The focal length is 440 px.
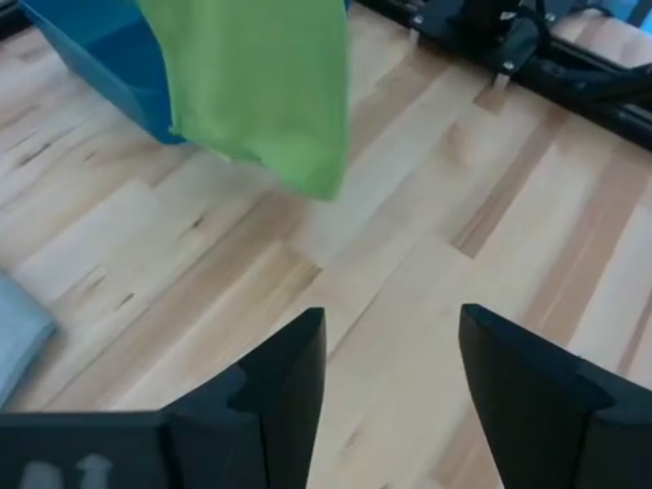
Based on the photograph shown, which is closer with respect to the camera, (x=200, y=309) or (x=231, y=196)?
(x=200, y=309)

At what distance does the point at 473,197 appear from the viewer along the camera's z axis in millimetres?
371

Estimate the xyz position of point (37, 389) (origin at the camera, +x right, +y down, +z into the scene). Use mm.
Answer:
(-182, 92, 286)

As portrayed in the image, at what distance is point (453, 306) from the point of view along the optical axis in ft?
1.050

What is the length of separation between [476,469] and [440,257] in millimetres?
150

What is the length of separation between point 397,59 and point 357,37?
0.172 feet

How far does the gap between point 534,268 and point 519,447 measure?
29.5cm

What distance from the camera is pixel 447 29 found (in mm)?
450

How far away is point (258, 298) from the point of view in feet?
1.052

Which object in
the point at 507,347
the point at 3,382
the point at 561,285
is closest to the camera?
the point at 507,347

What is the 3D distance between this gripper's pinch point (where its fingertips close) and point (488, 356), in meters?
0.028

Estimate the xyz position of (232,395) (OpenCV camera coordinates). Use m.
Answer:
(-0.013, 0.022, 0.063)

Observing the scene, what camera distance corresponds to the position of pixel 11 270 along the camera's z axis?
327 mm

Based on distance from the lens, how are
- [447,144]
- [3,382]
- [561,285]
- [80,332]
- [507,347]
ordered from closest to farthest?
[507,347]
[3,382]
[80,332]
[561,285]
[447,144]

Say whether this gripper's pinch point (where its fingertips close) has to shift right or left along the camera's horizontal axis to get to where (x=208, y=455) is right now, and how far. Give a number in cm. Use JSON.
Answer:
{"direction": "left", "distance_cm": 2.8}

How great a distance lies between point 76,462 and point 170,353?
0.280 metres

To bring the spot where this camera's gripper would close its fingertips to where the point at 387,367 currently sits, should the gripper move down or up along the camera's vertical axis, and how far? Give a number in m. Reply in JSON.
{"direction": "down", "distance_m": 0.064}

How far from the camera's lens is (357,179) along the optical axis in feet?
1.237

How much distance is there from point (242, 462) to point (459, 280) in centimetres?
30.2

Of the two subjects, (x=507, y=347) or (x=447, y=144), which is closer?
(x=507, y=347)

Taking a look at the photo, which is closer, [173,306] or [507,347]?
[507,347]

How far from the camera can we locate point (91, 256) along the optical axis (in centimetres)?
33.4

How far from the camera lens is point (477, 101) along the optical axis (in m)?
0.432

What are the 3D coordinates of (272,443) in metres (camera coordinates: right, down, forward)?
(-0.007, 0.028, 0.062)

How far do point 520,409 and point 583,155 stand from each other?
404 mm

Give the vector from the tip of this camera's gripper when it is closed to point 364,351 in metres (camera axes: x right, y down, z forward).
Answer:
(0.011, 0.053, 0.194)

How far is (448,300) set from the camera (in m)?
0.323
